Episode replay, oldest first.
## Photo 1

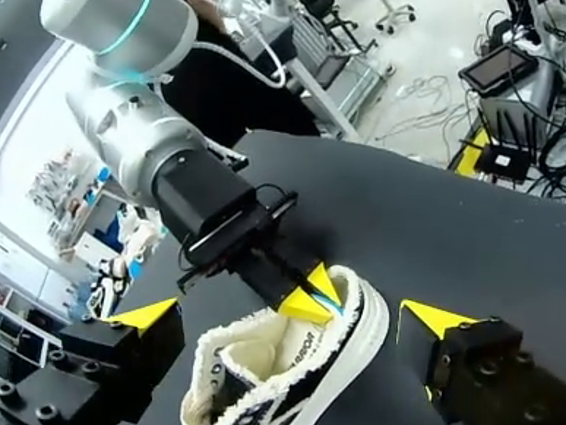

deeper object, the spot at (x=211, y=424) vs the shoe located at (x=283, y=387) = The spot at (x=211, y=424).
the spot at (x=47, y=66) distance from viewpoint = 3137 millimeters.
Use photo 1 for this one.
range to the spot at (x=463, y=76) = 858 millimeters.
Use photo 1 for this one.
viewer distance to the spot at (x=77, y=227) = 3848 millimeters.
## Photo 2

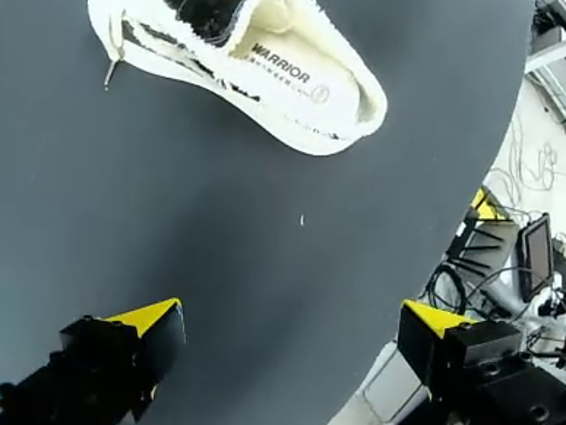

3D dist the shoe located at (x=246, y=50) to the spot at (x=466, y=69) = 234 millimeters.
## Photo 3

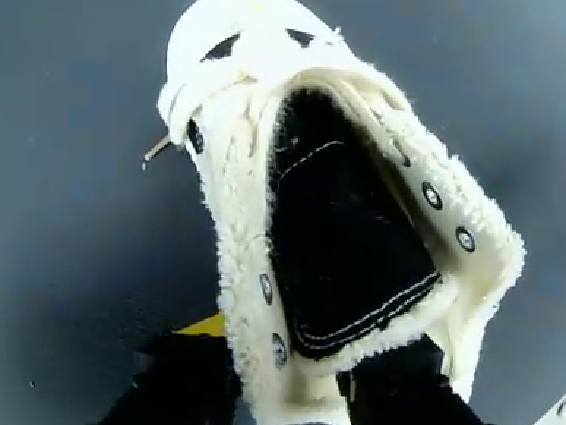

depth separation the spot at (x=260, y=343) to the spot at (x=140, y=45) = 100 millimeters.
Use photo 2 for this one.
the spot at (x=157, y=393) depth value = 231 millimeters.
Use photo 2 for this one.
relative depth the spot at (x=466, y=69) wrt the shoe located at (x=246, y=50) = 49 millimeters.
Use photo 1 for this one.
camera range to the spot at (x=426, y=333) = 83 millimeters.
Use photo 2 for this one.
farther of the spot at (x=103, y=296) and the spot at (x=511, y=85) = The spot at (x=511, y=85).
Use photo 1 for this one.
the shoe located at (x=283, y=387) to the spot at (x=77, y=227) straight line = 4760 millimeters.
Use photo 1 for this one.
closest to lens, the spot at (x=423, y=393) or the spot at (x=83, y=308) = The spot at (x=423, y=393).
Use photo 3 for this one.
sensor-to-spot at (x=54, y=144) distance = 160 millimeters.
